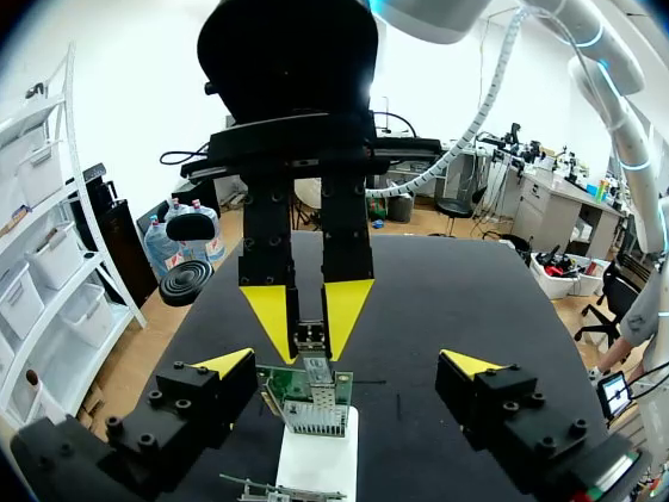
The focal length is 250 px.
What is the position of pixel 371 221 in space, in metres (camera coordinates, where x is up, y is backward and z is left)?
(0.289, -2.398, -0.355)

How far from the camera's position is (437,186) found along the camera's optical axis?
261.5cm

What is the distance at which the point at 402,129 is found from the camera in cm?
243.5

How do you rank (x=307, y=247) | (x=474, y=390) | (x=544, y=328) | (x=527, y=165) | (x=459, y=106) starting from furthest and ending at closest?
(x=459, y=106) > (x=527, y=165) > (x=307, y=247) > (x=544, y=328) > (x=474, y=390)

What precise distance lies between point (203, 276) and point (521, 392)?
1238 millimetres

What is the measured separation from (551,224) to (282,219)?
2028 millimetres

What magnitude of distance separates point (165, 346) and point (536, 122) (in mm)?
4092

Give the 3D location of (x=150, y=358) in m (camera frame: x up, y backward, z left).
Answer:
(-0.602, -1.066, 1.075)

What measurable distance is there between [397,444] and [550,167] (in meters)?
2.78

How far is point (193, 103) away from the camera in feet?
6.74

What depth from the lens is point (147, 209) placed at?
5.795ft

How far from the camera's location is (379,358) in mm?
309

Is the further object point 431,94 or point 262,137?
point 431,94

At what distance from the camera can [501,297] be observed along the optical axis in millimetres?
387

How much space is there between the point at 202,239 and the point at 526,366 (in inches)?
53.76

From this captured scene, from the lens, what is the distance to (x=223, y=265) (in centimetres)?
49.8

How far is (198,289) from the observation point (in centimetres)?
100.6

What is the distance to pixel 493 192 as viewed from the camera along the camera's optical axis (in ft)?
7.38

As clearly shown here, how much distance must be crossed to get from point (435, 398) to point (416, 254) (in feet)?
1.04

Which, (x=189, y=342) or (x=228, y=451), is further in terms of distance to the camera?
(x=189, y=342)

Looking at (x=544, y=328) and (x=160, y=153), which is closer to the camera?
(x=544, y=328)

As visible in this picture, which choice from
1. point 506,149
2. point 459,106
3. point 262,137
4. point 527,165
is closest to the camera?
point 262,137

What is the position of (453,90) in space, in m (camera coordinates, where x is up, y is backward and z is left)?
(1.819, -2.144, -1.297)
